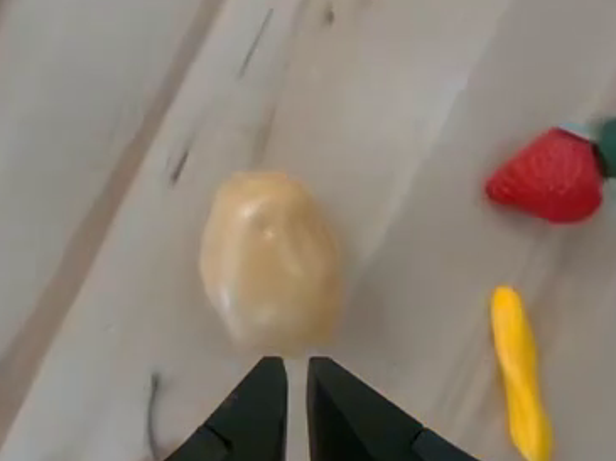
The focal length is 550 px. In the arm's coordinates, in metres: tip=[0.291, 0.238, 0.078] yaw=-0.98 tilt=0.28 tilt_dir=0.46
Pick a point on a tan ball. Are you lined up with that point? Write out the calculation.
Tan ball: pixel (272, 284)
Spot straight below the gripper: (276, 326)
Error right in the image ≈ -0.002 m
Error up in the image ≈ 0.016 m
Image right, in the arm's axes = (cos(yaw), sin(yaw)) = (cos(-0.98), sin(-0.98)) = (0.557, -0.830)
Image up, in the arm's axes = (-sin(yaw), cos(yaw)) = (0.830, 0.557)
Move = error right · image right + error up · image up = -0.002 · (0.557, -0.830) + 0.016 · (0.830, 0.557) = (0.012, 0.011) m
Goal = tip + move = (0.291, 0.238) + (0.012, 0.011) = (0.303, 0.249) m
Distance to move = √(0.012² + 0.011²) = 0.016 m
Lined up (within 0.02 m)? 0.016 < 0.02, so yes
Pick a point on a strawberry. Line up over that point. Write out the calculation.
Strawberry: pixel (549, 173)
Spot straight below the gripper: (276, 326)
Error right in the image ≈ 0.088 m
Error up in the image ≈ 0.052 m
Image right, in the arm's axes = (cos(yaw), sin(yaw)) = (cos(-0.98), sin(-0.98)) = (0.557, -0.830)
Image up, in the arm's axes = (-sin(yaw), cos(yaw)) = (0.830, 0.557)
Move = error right · image right + error up · image up = 0.088 · (0.557, -0.830) + 0.052 · (0.830, 0.557) = (0.092, -0.044) m
Goal = tip + move = (0.291, 0.238) + (0.092, -0.044) = (0.383, 0.194) m
Distance to move = √(0.092² + (-0.044)²) = 0.102 m
Lined up before the move (within 0.02 m)? 0.102 ≥ 0.02, so no
